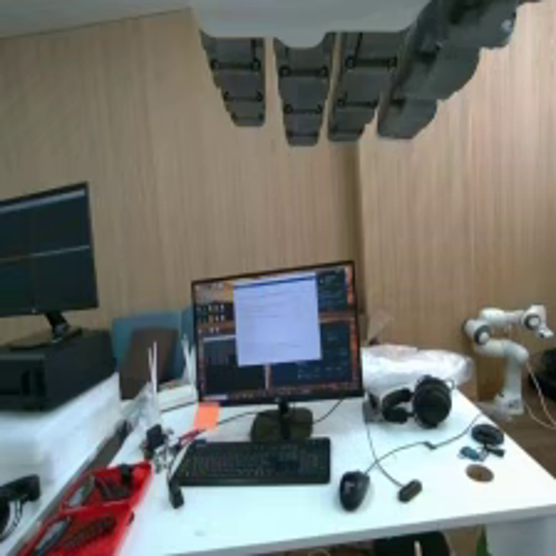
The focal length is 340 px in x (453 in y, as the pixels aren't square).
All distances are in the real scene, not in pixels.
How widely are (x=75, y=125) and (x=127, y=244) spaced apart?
2.705ft

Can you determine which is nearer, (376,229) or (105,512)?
(105,512)

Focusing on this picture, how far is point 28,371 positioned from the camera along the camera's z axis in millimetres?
1045

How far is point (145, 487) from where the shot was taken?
0.907 meters

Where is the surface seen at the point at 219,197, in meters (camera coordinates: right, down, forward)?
(-0.497, -0.481, 2.735)

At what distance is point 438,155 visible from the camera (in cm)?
254.6

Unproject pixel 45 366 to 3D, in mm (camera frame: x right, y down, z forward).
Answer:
(-720, 206, 1031)

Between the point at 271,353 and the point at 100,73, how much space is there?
2545mm

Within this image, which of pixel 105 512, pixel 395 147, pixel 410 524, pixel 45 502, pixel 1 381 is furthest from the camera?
pixel 395 147

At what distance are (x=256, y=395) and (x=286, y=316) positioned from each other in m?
0.216

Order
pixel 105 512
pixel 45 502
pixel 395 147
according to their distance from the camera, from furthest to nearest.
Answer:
pixel 395 147
pixel 45 502
pixel 105 512

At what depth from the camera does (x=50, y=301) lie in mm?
1175

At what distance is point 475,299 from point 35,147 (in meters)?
3.585

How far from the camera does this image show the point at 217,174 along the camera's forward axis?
2724mm

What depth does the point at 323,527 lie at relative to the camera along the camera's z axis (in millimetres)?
739

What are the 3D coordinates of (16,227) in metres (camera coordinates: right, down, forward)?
(-0.949, -0.134, 1.206)

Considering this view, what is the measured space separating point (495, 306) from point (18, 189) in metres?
3.854

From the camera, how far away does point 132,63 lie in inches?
105.34

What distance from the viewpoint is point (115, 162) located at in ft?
8.906

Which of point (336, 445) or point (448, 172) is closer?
point (336, 445)

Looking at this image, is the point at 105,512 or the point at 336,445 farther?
the point at 336,445

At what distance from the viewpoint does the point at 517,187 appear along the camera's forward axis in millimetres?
2584

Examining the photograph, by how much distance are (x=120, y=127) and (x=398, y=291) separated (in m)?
2.384
